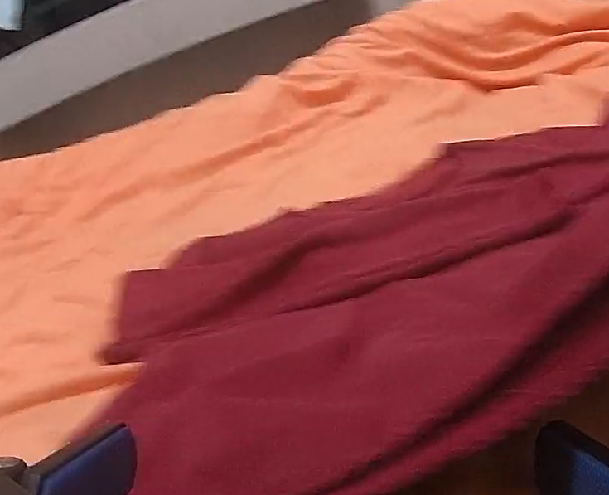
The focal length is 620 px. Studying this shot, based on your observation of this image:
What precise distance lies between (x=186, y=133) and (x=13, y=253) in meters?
0.372

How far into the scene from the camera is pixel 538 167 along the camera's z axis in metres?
0.467

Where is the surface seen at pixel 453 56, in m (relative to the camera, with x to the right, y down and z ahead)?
(0.241, -0.314, 0.965)

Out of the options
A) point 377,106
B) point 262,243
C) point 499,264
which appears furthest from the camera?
point 377,106

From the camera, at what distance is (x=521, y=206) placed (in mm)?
416

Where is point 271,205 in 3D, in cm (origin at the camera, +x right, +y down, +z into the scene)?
(-3.6, -4.6, 67.6)

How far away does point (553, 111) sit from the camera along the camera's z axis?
25.92 inches

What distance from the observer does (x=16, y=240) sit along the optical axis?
1010mm

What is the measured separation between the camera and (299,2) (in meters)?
1.813

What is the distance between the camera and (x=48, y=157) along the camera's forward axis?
1.284 metres

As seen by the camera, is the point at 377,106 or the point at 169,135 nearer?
the point at 377,106

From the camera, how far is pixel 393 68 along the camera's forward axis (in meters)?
0.991

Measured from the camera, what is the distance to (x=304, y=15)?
76.05 inches

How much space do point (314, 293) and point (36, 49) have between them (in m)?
1.708

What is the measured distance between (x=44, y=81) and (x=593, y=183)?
177.0 cm

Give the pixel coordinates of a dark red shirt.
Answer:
[369,336]

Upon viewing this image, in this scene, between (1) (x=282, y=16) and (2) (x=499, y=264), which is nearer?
(2) (x=499, y=264)

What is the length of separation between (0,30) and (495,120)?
179.5cm
